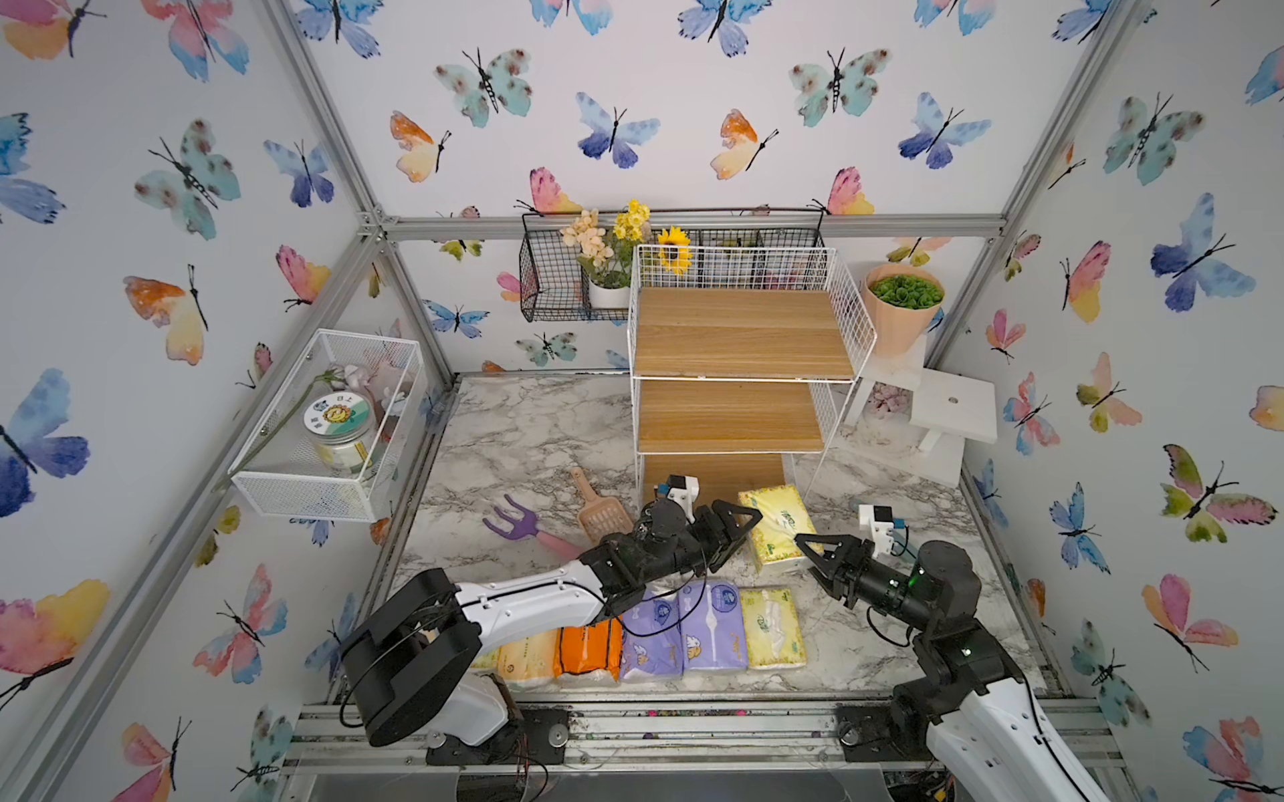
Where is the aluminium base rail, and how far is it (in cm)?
(679, 733), 76.2 cm
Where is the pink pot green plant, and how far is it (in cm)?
(901, 305), 85.1 cm
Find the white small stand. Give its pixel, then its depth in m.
(949, 410), 0.954 m
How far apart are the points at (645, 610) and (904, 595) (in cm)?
38.9
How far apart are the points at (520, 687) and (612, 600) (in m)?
0.308
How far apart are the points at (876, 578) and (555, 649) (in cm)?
48.6
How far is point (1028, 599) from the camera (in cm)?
93.4
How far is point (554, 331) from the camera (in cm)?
119.2
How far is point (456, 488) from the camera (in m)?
1.037
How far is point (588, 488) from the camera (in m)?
1.012
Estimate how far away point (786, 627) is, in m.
0.808
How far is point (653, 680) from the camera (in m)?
0.775
